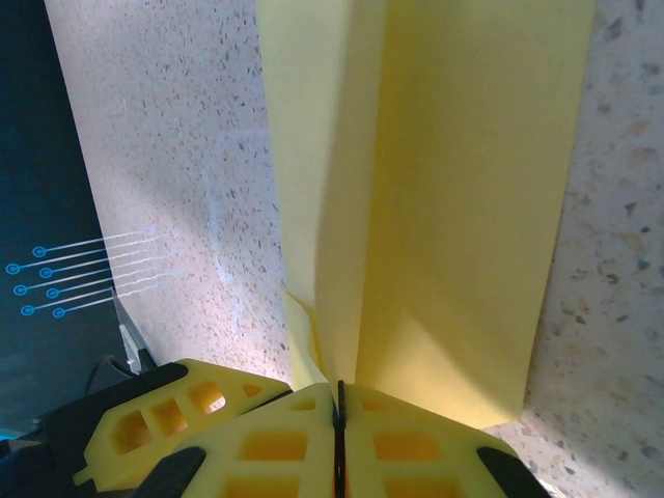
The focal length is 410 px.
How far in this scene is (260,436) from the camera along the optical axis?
0.228 feet

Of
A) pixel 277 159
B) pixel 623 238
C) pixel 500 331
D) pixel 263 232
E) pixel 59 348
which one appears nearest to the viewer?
pixel 623 238

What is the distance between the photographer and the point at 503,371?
9.1 centimetres

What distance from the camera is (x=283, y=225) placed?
0.516 feet

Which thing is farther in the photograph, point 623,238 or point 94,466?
point 94,466

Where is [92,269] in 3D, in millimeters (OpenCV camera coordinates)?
(-410, 27, 687)

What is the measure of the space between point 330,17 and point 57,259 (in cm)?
71.0

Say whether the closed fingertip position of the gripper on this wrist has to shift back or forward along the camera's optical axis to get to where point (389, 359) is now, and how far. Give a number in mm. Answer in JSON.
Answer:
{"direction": "forward", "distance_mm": 28}

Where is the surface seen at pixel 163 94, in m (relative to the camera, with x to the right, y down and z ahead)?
(-0.100, -0.093, 0.237)

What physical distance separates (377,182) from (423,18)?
1.55 inches

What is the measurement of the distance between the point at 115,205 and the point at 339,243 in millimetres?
431

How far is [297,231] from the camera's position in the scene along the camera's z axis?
0.490 feet

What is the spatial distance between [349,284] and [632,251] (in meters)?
0.078

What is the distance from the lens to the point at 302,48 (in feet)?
0.397

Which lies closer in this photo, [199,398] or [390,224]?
[390,224]

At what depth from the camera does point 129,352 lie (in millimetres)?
718

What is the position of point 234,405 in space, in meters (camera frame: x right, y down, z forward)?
(-0.031, 0.048, 0.129)

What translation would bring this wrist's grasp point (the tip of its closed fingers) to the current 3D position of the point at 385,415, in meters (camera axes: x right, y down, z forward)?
(0.008, -0.005, -0.020)

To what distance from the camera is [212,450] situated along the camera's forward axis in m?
0.062

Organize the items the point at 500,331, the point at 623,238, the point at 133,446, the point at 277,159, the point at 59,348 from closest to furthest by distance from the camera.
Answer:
the point at 623,238
the point at 500,331
the point at 133,446
the point at 277,159
the point at 59,348

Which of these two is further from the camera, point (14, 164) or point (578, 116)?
point (14, 164)

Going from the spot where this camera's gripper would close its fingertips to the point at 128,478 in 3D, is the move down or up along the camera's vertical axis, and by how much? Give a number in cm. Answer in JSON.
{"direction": "down", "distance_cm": 2.6}

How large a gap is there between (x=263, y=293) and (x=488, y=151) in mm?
133

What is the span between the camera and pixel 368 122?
10.6 cm

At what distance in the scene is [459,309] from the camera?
97mm

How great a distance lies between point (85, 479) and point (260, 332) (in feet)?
0.348

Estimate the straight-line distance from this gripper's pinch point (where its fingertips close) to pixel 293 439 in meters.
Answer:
0.025
